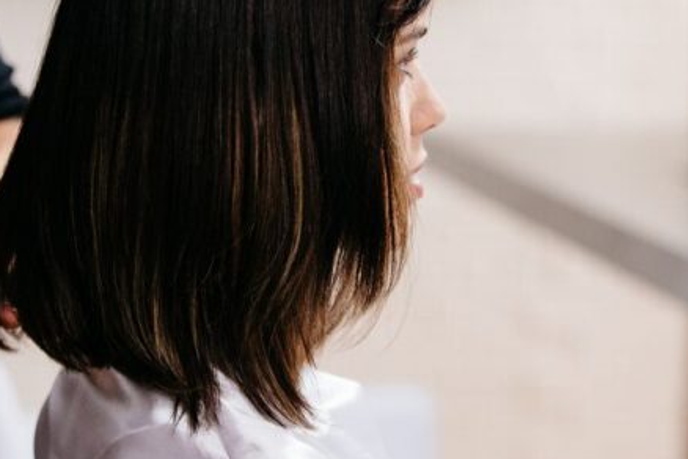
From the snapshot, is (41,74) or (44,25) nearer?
(41,74)

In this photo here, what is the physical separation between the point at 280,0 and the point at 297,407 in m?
0.26

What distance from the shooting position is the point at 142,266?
914 mm

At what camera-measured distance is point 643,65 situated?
335 cm

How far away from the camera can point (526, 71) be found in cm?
329

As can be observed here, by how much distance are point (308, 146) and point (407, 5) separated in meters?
0.11

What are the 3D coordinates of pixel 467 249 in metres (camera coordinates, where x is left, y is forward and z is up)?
(-0.27, 3.34, -0.04)

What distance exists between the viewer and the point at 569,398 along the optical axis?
346cm

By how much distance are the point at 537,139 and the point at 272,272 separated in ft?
4.68

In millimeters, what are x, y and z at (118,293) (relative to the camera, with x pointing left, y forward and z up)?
(137, 920, -39)

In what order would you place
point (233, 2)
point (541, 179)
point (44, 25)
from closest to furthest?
point (233, 2)
point (541, 179)
point (44, 25)

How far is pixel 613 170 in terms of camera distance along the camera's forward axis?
6.65ft

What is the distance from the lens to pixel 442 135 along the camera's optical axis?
2296 mm

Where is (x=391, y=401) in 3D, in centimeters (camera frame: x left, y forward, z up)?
(-6, 191, -21)

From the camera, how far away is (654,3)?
3331 millimetres

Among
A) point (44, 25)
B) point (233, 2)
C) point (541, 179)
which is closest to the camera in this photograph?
point (233, 2)

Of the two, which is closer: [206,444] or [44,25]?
[206,444]

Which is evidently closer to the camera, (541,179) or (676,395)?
(541,179)

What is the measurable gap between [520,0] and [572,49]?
16 cm

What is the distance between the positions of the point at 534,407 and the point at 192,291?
261 centimetres

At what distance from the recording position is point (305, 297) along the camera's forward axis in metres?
0.94

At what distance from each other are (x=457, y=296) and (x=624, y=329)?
399mm

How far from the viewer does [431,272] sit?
333cm
